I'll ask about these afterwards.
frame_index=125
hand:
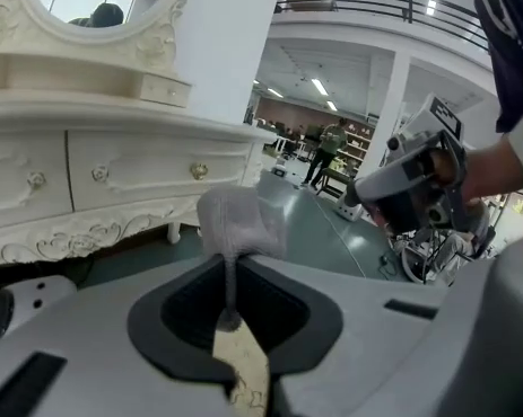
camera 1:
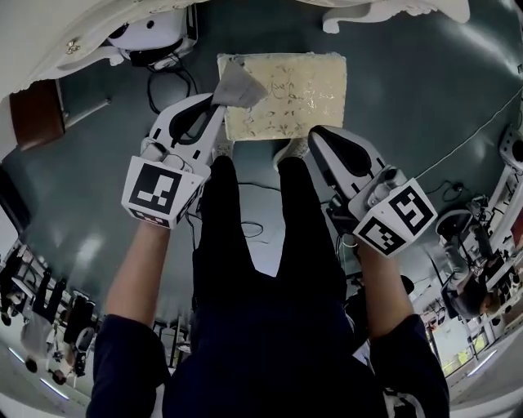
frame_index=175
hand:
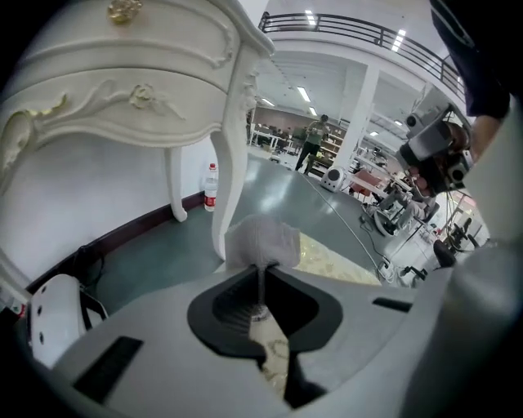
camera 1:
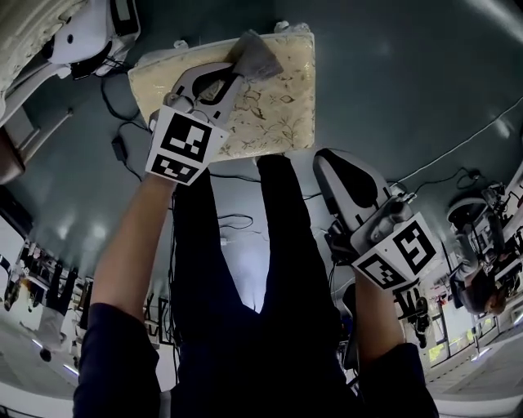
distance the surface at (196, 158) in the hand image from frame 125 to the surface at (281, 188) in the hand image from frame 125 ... 2.22 meters
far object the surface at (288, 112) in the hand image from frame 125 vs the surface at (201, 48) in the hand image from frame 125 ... The surface at (288, 112) in the hand image from frame 125
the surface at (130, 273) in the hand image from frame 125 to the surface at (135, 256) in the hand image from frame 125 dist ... 0.11 meters
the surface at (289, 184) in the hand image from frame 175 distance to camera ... 1.68 meters
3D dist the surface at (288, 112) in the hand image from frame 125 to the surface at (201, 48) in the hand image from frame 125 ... 5.70 meters
